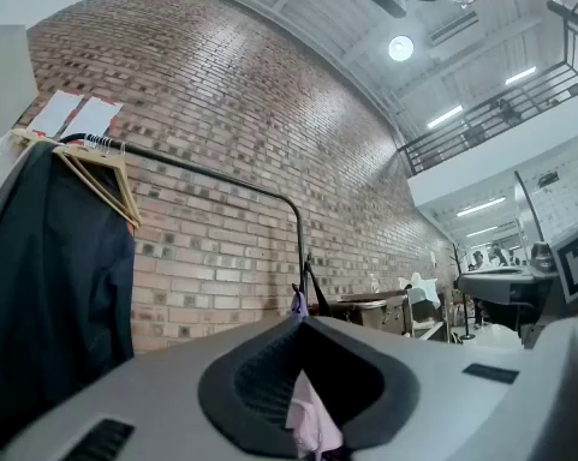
In this image, the depth of point column 196, row 229 is roughly 76 cm.
Comparing how far point column 381, row 232 and point column 434, row 204 are from the camera, the nearer is point column 381, row 232.
The offset in depth of point column 411, row 94 relative to point column 386, row 211 is 149 cm.
Going straight from point column 381, row 232 to point column 434, row 204 covers 251 cm.
